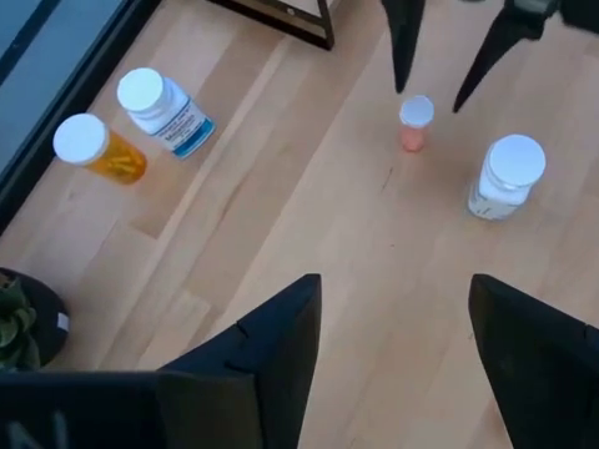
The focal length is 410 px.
1. If a sheet slid horizontally across the camera's lens and covered the white cap located at [416, 122] before the orange bottle located at [97, 147], which side did it come in from, right or left?
right
2. To help someone find the white cap located at [416, 122], should I tell them to look left of the orange bottle located at [97, 147] in the image?
no
